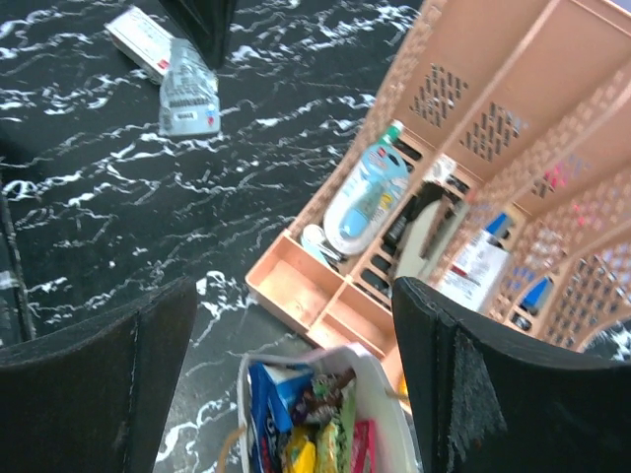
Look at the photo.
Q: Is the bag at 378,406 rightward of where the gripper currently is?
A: yes
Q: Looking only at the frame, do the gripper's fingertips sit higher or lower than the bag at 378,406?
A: higher
